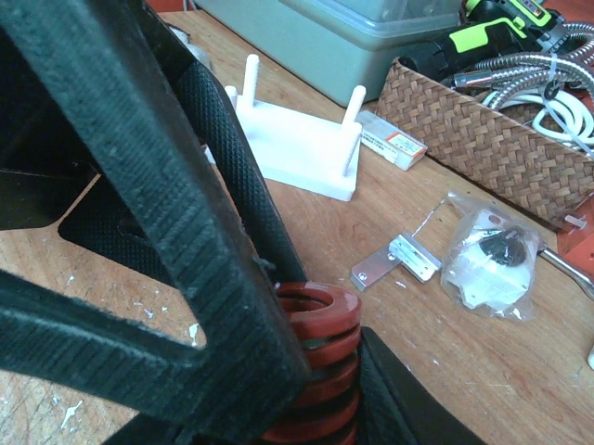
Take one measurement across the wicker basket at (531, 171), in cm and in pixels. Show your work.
Physical size ≈ 24.9 cm
Edge pixels: (381, 94), (584, 198)
Apparent size = √((584 − 381)² + (198 − 94)²) = 228 px
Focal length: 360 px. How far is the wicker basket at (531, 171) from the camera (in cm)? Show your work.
Distance from the camera = focal length × physical size ÷ apparent size = 360 × 24.9 ÷ 228 = 39.3 cm
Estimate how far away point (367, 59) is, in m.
0.435
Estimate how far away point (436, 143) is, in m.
0.437
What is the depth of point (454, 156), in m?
0.430
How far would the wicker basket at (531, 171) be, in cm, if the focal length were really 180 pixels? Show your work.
Distance from the camera = focal length × physical size ÷ apparent size = 180 × 24.9 ÷ 228 = 19.7 cm
